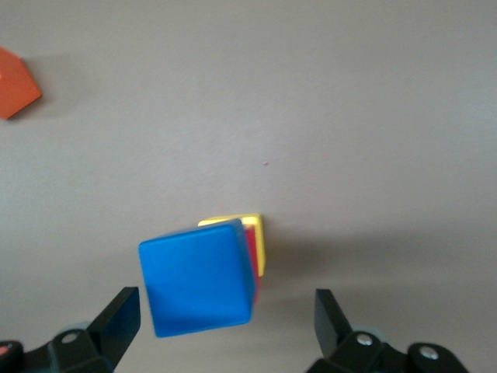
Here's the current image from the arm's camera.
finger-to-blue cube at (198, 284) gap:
2.7 cm
